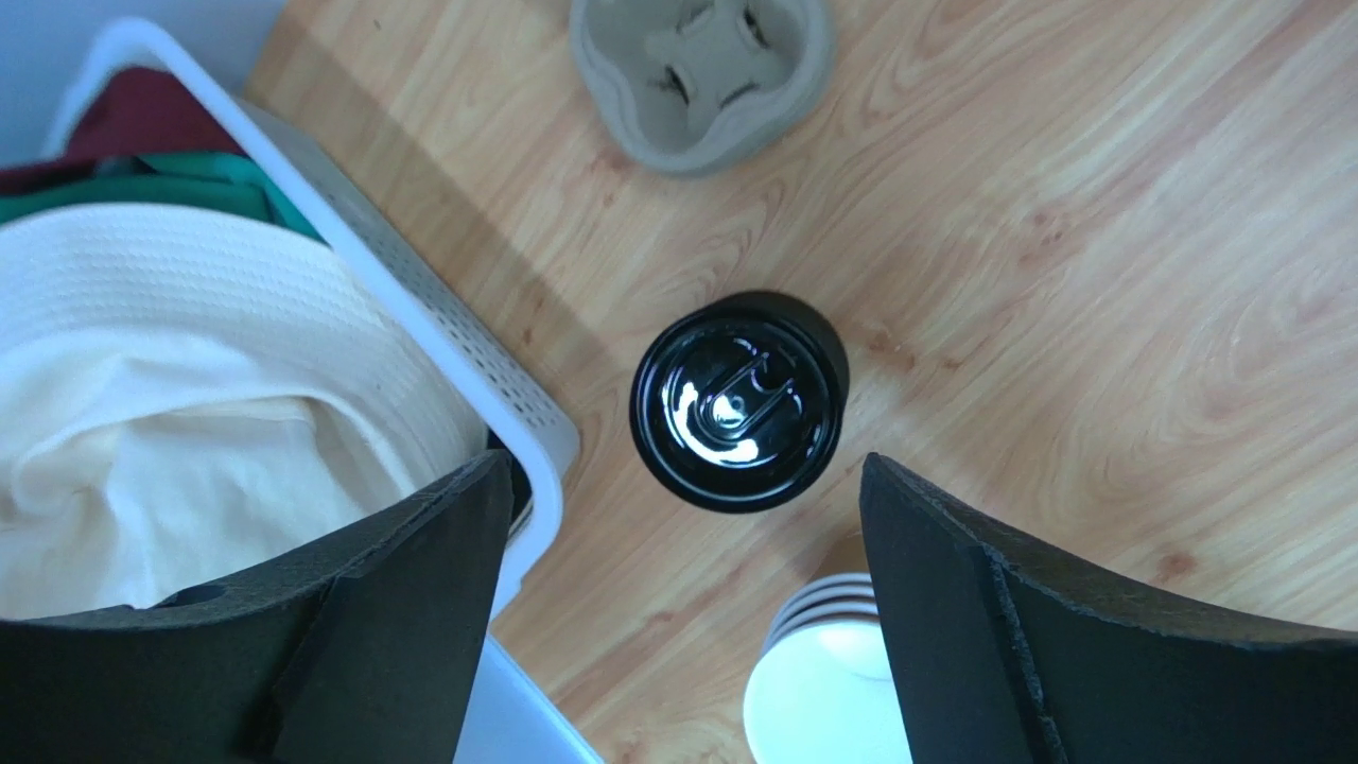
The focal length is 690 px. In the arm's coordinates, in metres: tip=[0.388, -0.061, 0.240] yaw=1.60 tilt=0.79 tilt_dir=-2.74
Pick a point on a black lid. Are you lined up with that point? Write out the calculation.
Black lid: pixel (735, 401)
Going straight down, the gripper lands at: (812, 384)
Error right in the picture ≈ -0.032 m
Error up in the picture ≈ -0.009 m
Picture right, in the arm's axes = (cos(yaw), sin(yaw)) = (cos(1.60), sin(1.60)) = (-0.029, 1.000)
Picture up, in the arm's axes = (-sin(yaw), cos(yaw)) = (-1.000, -0.029)
Move = error right × picture right + error up × picture up = -0.032 × (-0.029, 1.000) + (-0.009) × (-1.000, -0.029) = (0.010, -0.032) m
Goal = tip + move = (0.388, -0.061) + (0.010, -0.032) = (0.398, -0.093) m
Length of the move = √(0.010² + (-0.032)²) = 0.034 m
Lined up (within 0.02 m)? 0.034 ≥ 0.02, so no
